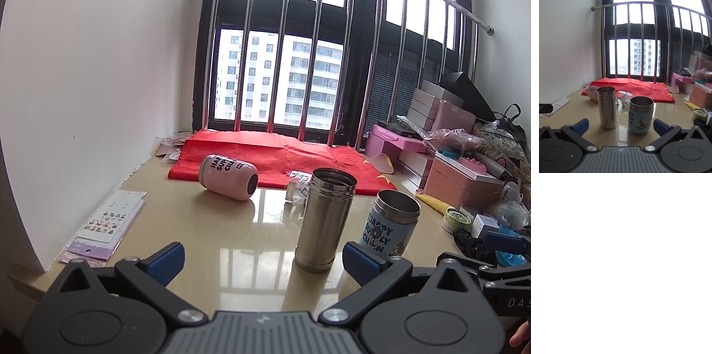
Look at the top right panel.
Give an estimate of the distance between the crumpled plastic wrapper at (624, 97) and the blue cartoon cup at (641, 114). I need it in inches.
9.2 in
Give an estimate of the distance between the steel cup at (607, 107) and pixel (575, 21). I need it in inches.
31.5 in
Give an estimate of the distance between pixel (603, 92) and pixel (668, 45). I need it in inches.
33.3 in
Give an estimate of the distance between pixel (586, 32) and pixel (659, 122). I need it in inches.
40.6 in
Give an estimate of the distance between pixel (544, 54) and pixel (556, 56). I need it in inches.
4.2 in
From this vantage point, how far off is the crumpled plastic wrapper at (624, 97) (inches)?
20.1 in
